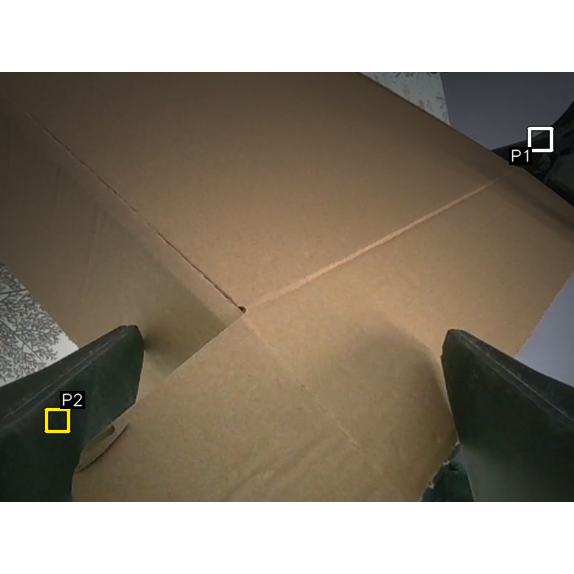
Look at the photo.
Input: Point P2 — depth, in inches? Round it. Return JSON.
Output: {"estimate_in": 4}
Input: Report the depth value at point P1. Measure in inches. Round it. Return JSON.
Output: {"estimate_in": 14}
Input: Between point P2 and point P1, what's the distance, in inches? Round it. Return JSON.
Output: {"estimate_in": 14}
